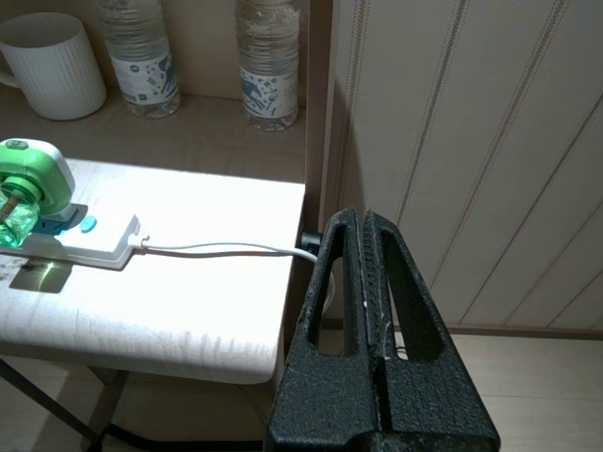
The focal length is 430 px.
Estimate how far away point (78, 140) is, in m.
0.495
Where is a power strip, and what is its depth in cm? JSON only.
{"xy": [90, 244], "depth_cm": 37.1}
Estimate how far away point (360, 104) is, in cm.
61.5
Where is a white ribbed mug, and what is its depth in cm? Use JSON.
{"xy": [31, 35], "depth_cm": 50.5}
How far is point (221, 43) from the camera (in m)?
0.524
